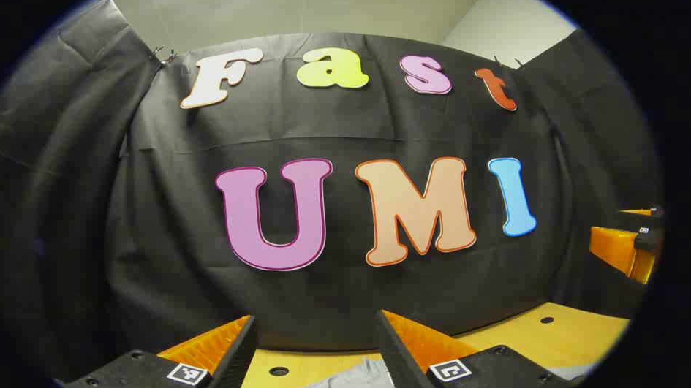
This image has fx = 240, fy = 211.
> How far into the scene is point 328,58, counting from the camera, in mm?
Approximately 748 millimeters
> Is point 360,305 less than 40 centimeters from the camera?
No
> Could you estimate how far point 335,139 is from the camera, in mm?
Approximately 636 millimeters
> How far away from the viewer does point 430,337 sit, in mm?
Approximately 96 millimeters
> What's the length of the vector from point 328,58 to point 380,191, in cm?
Approximately 60.3 centimeters
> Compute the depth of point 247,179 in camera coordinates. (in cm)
Approximately 57.8 centimeters
